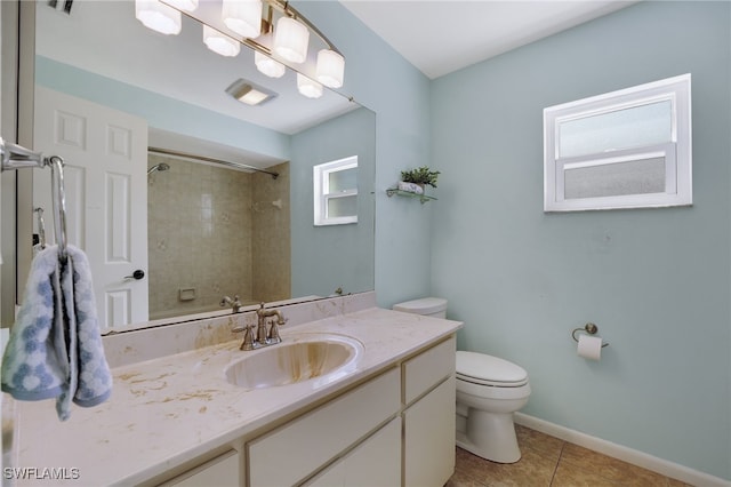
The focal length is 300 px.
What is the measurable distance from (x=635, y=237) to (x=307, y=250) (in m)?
1.70

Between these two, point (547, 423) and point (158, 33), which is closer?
point (158, 33)

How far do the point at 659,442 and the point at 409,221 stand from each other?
68.9 inches

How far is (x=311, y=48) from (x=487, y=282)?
1733 mm

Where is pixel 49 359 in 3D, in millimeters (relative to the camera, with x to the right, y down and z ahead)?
(-396, 145, 371)

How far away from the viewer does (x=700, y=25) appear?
139 centimetres

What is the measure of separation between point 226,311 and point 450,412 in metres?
1.09

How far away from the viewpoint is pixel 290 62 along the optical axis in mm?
1361

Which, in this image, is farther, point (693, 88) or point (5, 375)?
point (693, 88)

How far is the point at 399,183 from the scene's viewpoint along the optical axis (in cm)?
191

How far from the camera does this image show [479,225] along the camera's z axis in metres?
2.05

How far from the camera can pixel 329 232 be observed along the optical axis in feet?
5.19

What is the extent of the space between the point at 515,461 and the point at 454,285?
1049 mm

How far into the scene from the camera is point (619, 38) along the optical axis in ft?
5.22

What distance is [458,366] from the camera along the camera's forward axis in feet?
5.56

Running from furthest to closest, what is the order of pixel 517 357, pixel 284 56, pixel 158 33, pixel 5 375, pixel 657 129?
pixel 517 357 → pixel 657 129 → pixel 284 56 → pixel 158 33 → pixel 5 375

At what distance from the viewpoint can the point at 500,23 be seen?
172cm

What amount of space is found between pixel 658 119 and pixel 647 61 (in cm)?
30

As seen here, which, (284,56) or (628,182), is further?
(628,182)

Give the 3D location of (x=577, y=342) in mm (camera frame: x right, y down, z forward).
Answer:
(1221, 569, 1708)

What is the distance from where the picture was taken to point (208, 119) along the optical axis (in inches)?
45.3

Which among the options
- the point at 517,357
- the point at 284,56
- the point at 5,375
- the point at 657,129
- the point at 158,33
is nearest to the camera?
the point at 5,375

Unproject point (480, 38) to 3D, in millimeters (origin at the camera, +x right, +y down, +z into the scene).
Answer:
(712, -1272, 1838)
